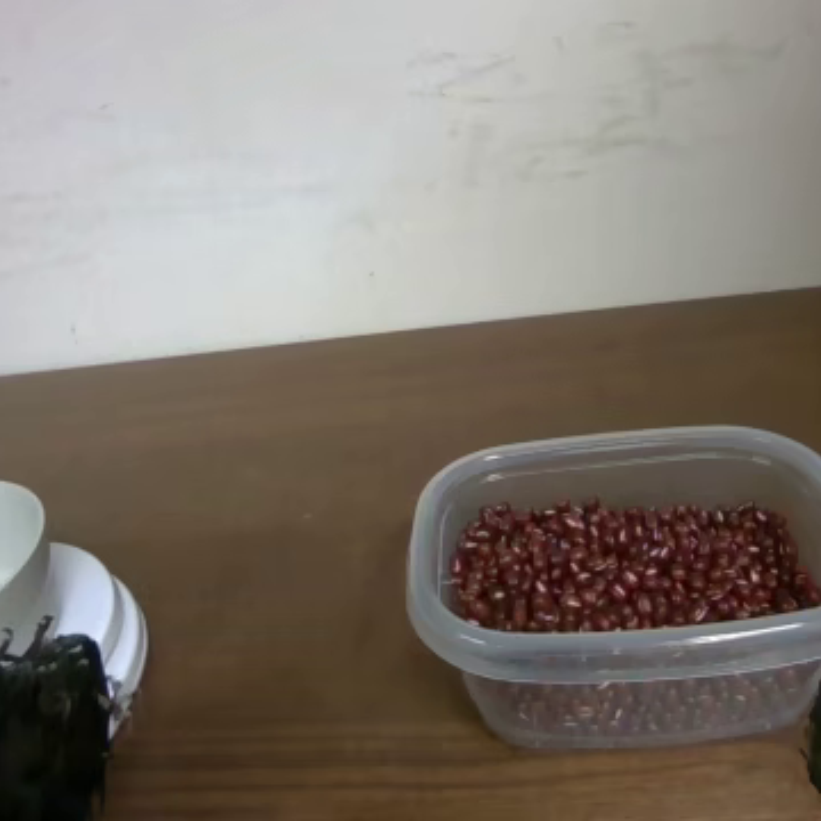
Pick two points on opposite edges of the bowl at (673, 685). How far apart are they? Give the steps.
Real size ≈ 12.1 cm
Edges: (635, 431), (663, 745)
Apparent size = √((663 - 635)² + (745 - 431)²) = 315 px
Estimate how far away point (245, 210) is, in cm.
58.0
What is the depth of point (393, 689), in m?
0.31
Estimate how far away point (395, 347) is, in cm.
60.5
